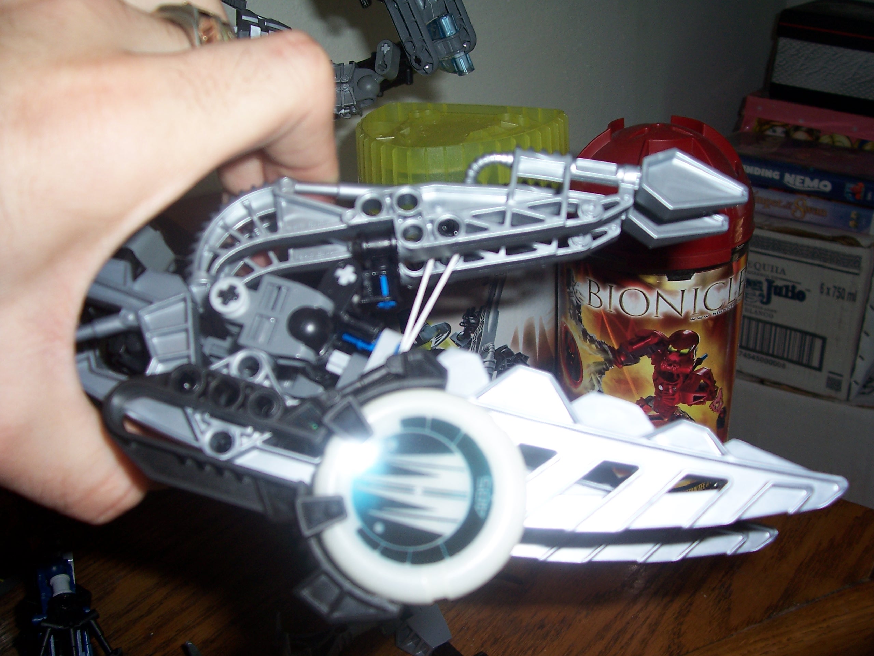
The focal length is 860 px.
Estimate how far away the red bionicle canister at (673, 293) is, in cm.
49.6
